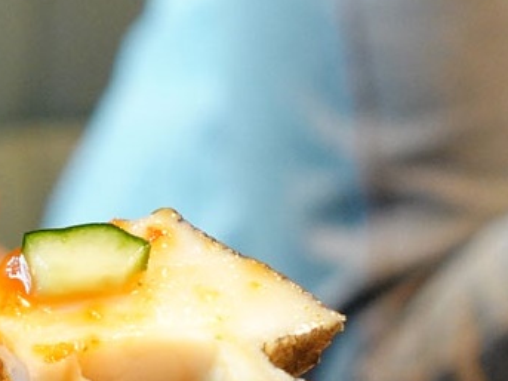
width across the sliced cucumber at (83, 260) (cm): 1.0
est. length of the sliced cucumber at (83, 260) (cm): 1.8
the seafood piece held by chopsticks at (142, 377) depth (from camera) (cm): 30.7
